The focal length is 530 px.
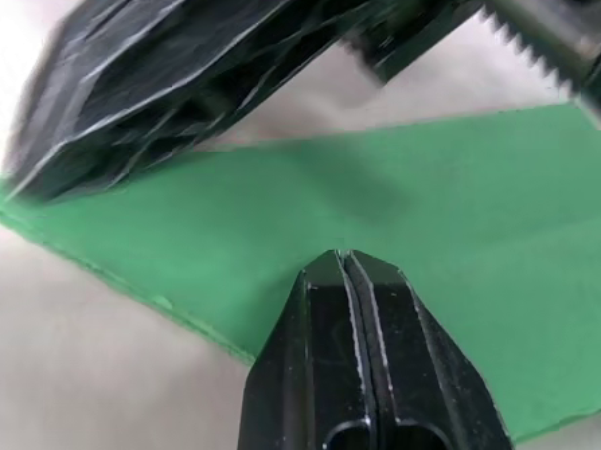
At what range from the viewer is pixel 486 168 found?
13.1cm

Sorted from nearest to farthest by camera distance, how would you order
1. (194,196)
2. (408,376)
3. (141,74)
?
(408,376), (141,74), (194,196)

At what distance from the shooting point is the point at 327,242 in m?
0.104

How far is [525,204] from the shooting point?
124 millimetres

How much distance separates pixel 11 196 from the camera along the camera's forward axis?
0.299 ft

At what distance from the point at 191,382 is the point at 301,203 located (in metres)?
0.043

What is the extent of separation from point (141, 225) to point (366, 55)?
0.186ft

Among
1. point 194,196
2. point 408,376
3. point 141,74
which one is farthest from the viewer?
point 194,196

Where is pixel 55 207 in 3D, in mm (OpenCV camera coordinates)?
(-45, -3, 97)

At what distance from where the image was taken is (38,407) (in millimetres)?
85

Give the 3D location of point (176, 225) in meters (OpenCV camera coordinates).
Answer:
(-0.024, 0.000, 0.102)

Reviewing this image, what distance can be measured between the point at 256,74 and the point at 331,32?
0.015m

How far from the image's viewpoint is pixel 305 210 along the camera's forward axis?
11.1cm

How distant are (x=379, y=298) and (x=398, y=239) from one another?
0.123 ft

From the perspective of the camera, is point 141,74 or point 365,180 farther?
point 365,180

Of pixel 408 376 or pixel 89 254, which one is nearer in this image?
pixel 408 376

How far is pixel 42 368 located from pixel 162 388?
21 mm

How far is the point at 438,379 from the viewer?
6.4cm

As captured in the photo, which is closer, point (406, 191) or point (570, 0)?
point (570, 0)

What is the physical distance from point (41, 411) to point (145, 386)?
0.056ft

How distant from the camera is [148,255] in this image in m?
0.098

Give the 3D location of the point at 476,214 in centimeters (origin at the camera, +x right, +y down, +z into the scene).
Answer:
(4.0, -0.2, 11.9)

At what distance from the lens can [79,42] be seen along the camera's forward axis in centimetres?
8.4
